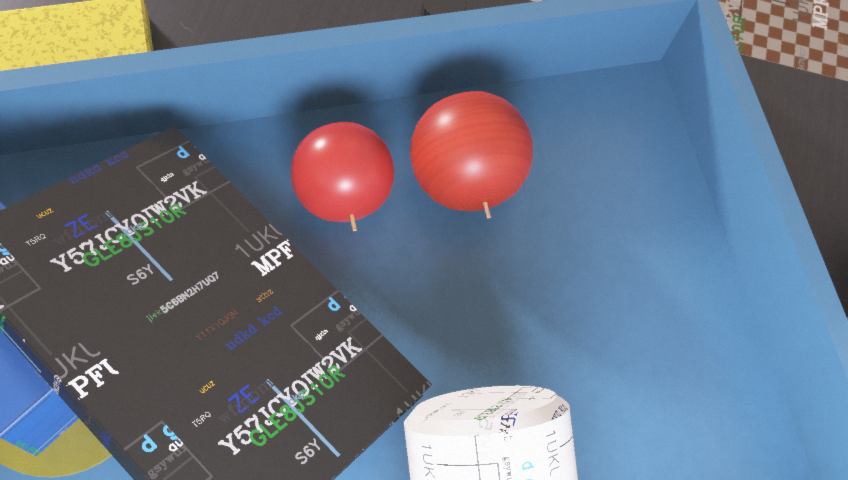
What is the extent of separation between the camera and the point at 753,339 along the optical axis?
0.584 meters

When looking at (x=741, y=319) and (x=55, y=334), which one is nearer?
(x=55, y=334)

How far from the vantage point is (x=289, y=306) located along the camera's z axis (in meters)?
0.506

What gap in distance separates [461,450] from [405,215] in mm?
212

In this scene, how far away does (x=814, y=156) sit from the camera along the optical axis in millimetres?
645

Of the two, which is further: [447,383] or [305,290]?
[447,383]

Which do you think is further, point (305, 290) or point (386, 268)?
point (386, 268)

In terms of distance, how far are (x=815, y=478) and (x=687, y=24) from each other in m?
0.305

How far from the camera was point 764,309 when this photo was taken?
0.577m

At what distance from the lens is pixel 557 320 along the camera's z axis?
0.576 m

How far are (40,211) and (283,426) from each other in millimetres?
175

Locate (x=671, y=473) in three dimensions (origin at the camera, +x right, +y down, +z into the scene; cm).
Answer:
(15.0, 14.1, 54.6)

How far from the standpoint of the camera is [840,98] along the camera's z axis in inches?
26.22

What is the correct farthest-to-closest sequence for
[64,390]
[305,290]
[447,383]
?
[447,383]
[305,290]
[64,390]

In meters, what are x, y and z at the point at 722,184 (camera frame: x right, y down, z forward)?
(0.199, -0.037, 0.603)

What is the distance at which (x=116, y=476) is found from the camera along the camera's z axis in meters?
0.516

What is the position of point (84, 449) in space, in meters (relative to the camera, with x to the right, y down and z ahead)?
(-0.194, 0.120, 0.516)

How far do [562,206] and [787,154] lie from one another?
174 millimetres

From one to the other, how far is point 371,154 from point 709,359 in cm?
25.1

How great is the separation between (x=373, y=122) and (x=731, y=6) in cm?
148.3

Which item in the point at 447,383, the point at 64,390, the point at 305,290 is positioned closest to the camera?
the point at 64,390

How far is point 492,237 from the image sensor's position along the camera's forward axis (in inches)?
23.39

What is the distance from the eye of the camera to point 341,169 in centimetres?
53.4
